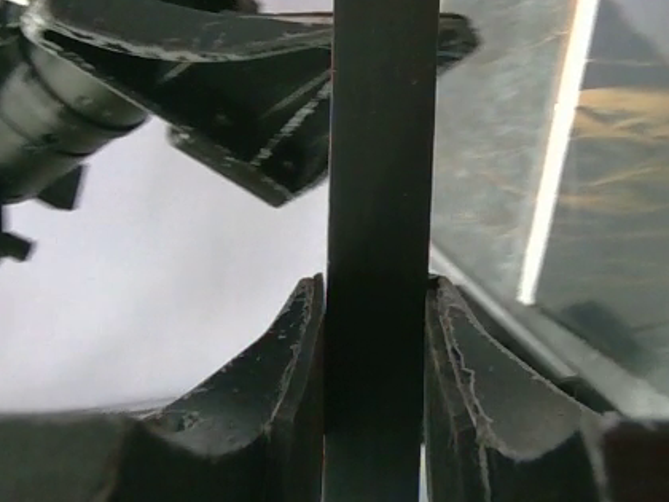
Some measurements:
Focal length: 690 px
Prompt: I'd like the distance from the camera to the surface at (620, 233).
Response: around 44.7 centimeters

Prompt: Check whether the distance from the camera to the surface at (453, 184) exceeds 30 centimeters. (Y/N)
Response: Y

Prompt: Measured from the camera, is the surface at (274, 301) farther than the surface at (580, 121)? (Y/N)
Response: Y

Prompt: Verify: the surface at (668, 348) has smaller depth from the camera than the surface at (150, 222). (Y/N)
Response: Y

